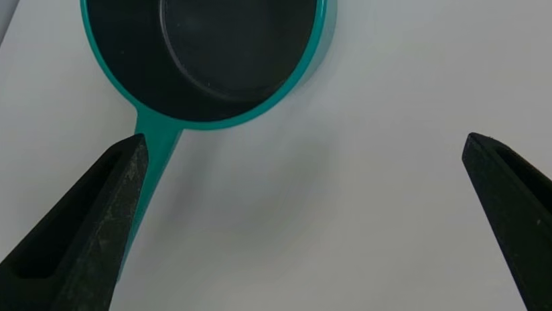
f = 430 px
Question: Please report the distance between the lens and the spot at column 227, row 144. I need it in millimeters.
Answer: approximately 268 millimeters

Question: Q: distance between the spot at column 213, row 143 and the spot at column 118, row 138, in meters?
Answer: approximately 0.069 meters

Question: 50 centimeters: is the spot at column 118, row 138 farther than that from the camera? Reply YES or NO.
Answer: NO

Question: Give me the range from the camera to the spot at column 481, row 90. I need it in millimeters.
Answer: approximately 222 millimeters

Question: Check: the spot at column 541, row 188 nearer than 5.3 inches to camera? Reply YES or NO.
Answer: YES

